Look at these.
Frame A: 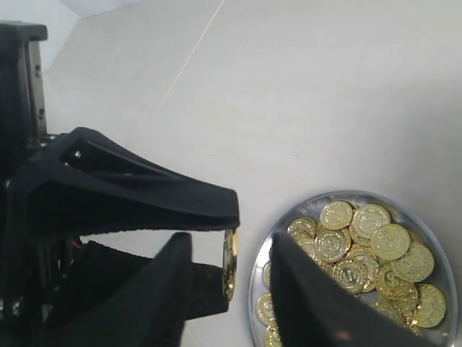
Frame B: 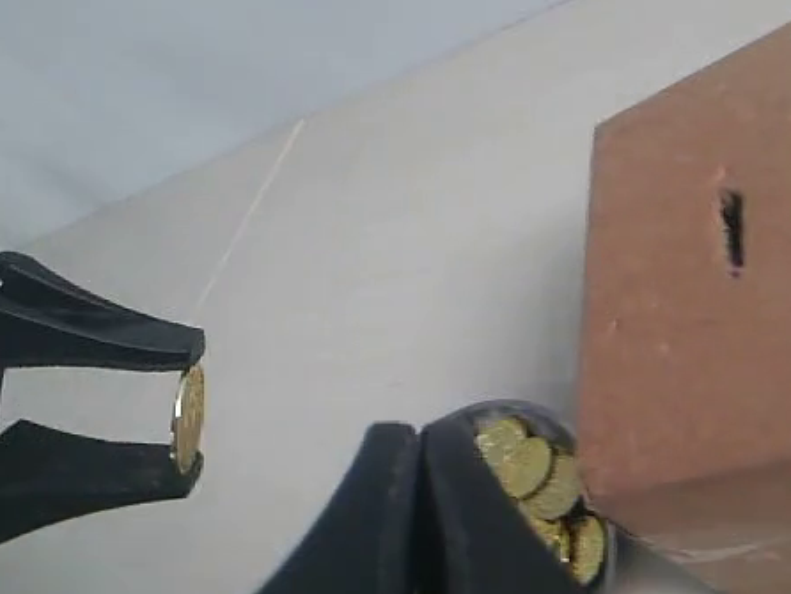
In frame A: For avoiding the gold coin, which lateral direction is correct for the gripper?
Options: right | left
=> left
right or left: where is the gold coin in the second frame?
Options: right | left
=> right
